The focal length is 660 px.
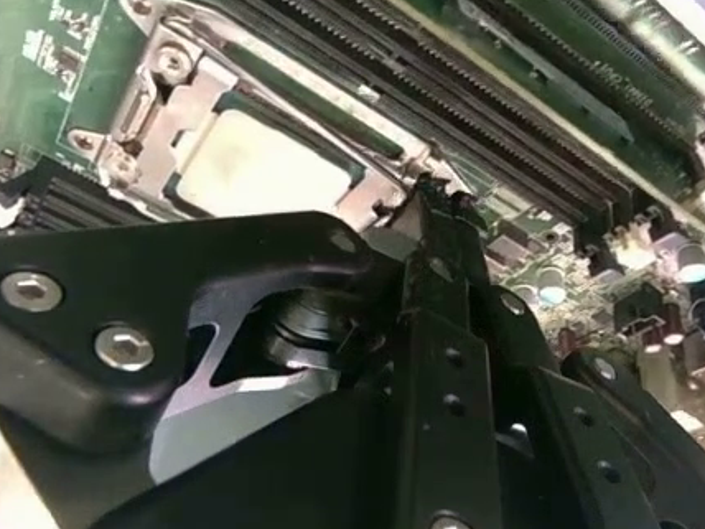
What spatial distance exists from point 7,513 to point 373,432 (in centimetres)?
4.0

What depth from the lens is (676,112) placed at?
0.149 meters

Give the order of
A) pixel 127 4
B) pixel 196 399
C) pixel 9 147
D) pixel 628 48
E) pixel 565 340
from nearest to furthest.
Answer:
pixel 196 399 → pixel 628 48 → pixel 127 4 → pixel 9 147 → pixel 565 340

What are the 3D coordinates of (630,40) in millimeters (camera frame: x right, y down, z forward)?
(56, -46, 129)

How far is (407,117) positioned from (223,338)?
0.290 feet

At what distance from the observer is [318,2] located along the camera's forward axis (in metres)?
0.143

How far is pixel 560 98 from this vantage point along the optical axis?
124mm

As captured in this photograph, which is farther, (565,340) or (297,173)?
(565,340)

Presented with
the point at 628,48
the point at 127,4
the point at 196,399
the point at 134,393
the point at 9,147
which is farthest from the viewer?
the point at 9,147

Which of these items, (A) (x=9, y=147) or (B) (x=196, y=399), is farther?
(A) (x=9, y=147)

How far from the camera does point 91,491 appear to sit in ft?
0.222

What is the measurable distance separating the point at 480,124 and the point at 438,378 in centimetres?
9.1

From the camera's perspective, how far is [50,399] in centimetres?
6.9

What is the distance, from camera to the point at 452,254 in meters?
0.131

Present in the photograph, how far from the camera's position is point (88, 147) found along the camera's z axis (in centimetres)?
19.5

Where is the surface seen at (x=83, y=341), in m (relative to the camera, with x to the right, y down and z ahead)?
(-0.028, 0.008, 0.071)

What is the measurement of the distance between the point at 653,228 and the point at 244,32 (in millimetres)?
110

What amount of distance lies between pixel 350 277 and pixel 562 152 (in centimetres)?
8.0

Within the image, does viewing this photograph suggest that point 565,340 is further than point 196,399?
Yes

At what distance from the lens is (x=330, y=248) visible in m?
0.112

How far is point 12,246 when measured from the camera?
77 mm

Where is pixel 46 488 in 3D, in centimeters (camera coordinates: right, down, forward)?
(-3.0, 2.2, 6.6)

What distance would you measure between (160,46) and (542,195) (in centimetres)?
10.3
